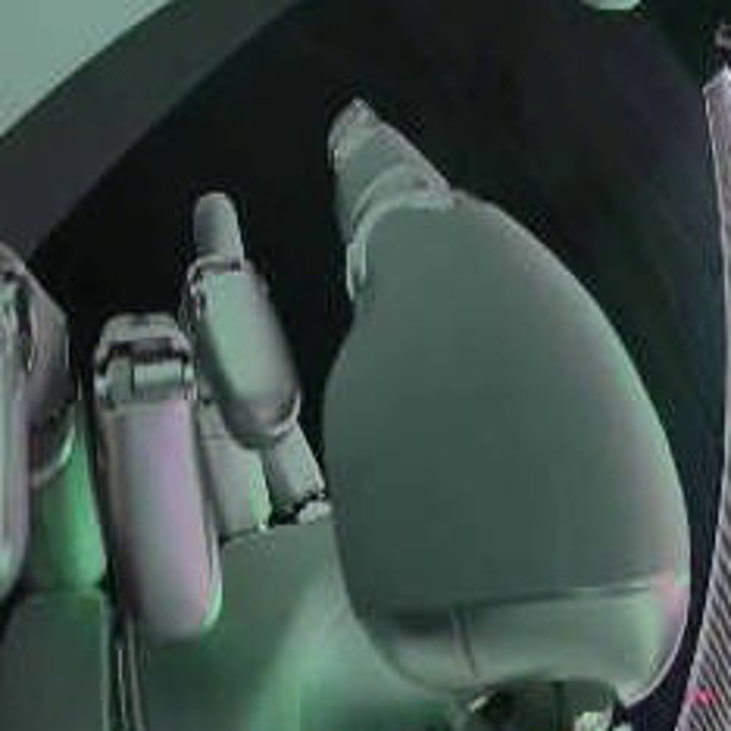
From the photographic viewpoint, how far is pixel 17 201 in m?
0.20

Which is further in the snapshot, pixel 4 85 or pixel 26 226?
pixel 26 226

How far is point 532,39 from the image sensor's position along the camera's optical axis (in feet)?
4.08

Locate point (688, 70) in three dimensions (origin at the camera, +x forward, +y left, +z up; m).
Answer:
(1.861, -2.024, 1.335)

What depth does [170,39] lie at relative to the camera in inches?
9.72

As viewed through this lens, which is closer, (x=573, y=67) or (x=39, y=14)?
(x=39, y=14)

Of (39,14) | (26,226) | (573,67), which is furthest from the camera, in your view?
(573,67)

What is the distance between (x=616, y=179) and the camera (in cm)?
127.8

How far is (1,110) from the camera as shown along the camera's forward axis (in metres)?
0.14

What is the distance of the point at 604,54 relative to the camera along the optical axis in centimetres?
143.6

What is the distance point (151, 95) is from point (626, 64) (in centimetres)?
205.9

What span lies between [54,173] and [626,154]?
67.81 inches

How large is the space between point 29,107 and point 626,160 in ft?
5.65

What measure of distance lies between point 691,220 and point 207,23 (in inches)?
77.65

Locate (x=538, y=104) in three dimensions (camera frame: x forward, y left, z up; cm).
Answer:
(118.4, -57.4, 65.4)

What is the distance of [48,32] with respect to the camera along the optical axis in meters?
0.14

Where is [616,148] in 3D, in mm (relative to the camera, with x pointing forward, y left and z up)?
(1317, -950, 607)

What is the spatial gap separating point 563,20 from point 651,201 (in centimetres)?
68.7

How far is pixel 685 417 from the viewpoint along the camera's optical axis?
4.029 ft

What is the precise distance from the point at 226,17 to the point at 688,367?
5.375 feet

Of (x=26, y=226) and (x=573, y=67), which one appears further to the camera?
(x=573, y=67)

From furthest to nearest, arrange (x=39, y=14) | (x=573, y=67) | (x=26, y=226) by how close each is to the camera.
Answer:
(x=573, y=67)
(x=26, y=226)
(x=39, y=14)

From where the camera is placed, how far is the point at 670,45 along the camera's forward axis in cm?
179.4
